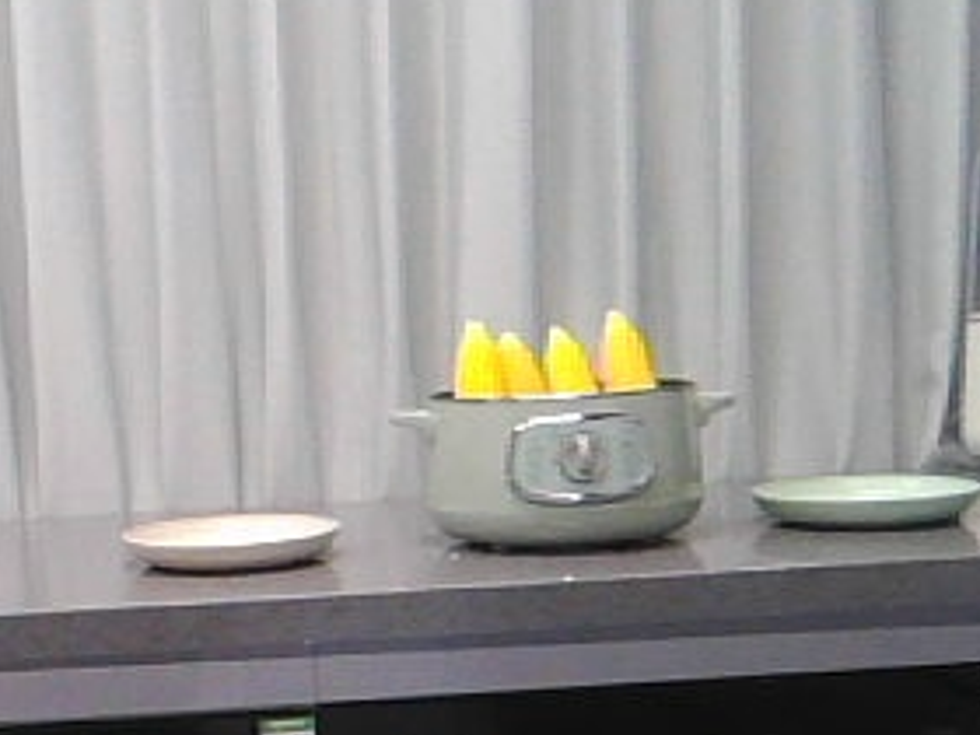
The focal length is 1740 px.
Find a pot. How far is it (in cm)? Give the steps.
Location: (575, 467)
Endpoints: (429, 477), (698, 457)
Span in pixels = √((698 − 429)² + (477 − 457)²) = 270 px
Physical span ≈ 22.7 cm
Distance = focal length × physical span ÷ span in pixels = 1740 × 22.7 ÷ 270 = 146.3 cm
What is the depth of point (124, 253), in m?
1.941
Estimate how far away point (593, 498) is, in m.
1.440
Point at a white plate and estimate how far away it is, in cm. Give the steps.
Location: (243, 540)
Endpoints: (132, 550), (334, 533)
Span in pixels = √((334 − 132)² + (550 − 533)²) = 203 px
Physical span ≈ 17.5 cm
Distance = focal length × physical span ÷ span in pixels = 1740 × 17.5 ÷ 203 = 150.0 cm
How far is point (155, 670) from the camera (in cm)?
136.1
